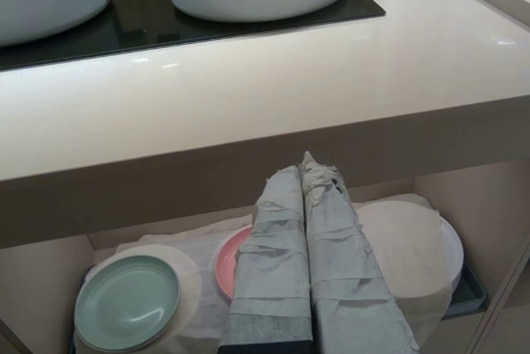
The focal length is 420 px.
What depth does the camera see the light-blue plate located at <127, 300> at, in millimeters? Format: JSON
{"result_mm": 772}
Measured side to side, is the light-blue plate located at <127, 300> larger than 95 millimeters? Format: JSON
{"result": true}
